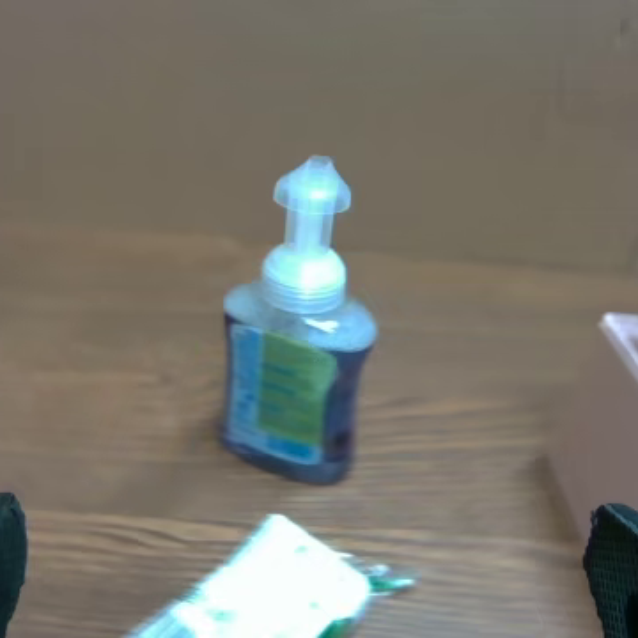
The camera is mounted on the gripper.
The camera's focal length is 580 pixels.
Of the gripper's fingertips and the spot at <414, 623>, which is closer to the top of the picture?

the gripper's fingertips

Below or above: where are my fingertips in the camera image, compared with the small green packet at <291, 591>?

above

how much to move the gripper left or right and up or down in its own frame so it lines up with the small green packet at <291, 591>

left 0.7 cm and down 13.0 cm

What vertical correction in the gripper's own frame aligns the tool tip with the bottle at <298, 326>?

down 5.4 cm

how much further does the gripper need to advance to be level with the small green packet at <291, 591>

roughly 9.1 cm

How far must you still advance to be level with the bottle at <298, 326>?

roughly 18.0 cm

